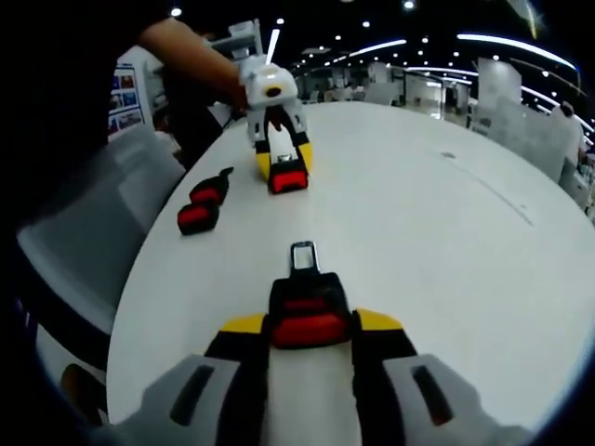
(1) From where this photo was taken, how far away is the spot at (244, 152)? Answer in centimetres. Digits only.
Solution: 47.1
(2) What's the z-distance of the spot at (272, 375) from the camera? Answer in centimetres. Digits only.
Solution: 9.7
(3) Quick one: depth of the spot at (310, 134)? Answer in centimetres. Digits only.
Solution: 53.4
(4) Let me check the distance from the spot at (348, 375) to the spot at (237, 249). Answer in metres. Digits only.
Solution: 0.154
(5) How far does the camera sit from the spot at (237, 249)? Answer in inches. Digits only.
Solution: 7.6
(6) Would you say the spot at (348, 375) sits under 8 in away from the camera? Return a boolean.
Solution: true
